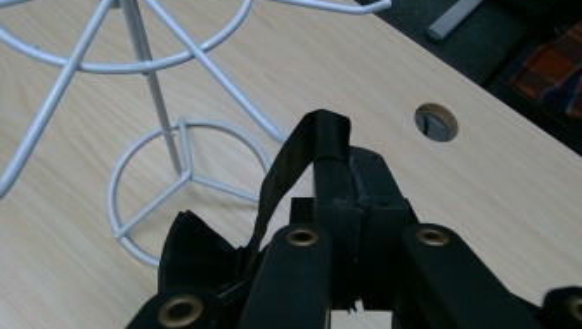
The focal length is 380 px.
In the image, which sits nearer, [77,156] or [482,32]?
[77,156]

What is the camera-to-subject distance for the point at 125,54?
38.3cm

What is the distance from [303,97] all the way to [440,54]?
1120mm

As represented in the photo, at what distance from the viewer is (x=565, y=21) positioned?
0.86 metres

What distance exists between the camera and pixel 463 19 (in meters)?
1.38

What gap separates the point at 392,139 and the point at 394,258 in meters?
0.31

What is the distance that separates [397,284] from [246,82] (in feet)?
1.10

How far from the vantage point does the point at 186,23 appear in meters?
0.41

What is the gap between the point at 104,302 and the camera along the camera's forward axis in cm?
28.2

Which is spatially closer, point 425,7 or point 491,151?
point 491,151

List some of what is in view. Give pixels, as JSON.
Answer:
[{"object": "bow", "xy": [191, 250]}]

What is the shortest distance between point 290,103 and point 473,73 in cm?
115.6

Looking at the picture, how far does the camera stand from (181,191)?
1.071 feet

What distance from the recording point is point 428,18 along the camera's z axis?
1.41 metres

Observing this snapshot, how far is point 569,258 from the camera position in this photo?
1.118 feet

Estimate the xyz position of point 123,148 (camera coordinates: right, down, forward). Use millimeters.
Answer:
(-146, -15, 339)

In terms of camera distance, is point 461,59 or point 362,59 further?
point 461,59

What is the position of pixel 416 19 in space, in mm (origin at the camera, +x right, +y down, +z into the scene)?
(482, -554, 1399)
